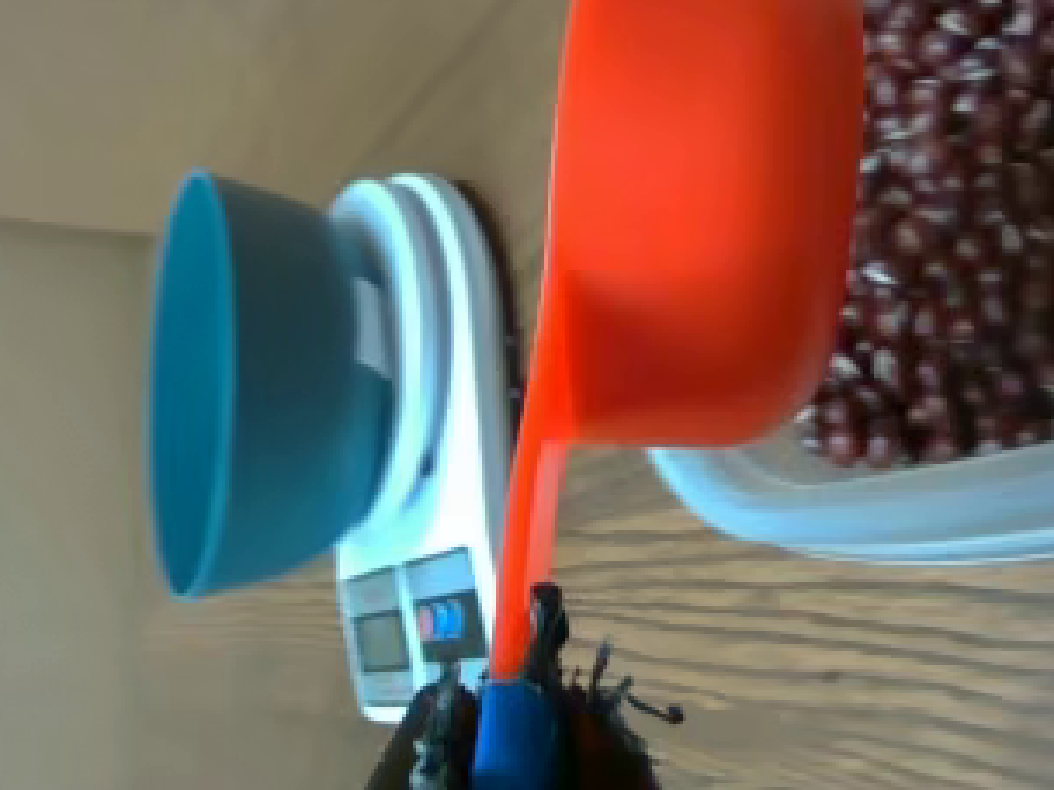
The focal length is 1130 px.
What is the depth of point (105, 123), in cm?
91.3
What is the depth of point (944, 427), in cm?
18.6
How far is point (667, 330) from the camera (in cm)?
11.0
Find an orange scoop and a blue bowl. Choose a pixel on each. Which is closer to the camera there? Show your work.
Orange scoop: pixel (715, 39), depth ≈ 11.0 cm
Blue bowl: pixel (268, 403), depth ≈ 37.6 cm
Compare the depths: 11.0 < 37.6
Answer: orange scoop
